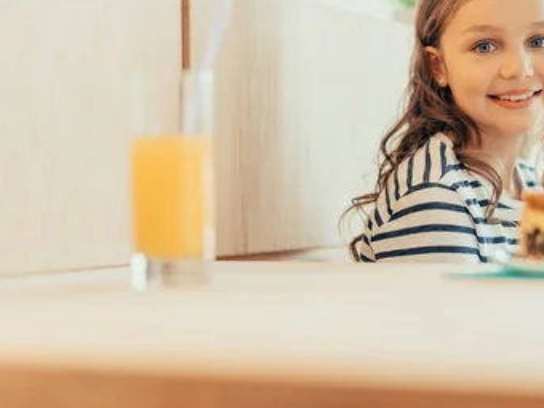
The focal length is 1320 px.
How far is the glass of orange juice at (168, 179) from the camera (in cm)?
105.5
